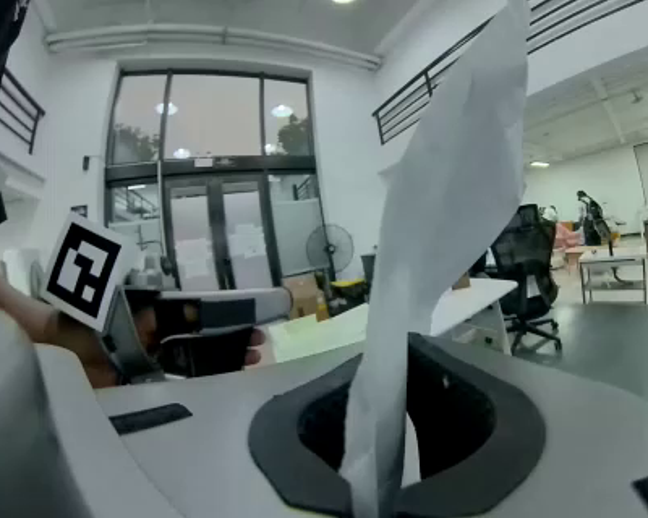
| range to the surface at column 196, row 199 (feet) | 12.8 |
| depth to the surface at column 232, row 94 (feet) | 13.3 |
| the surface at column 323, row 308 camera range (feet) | 12.0 |
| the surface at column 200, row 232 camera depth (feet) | 12.9 |
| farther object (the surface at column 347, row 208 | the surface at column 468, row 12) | surface at column 347, row 208 |
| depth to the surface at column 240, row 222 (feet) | 13.6 |
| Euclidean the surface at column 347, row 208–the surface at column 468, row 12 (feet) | 12.7 |
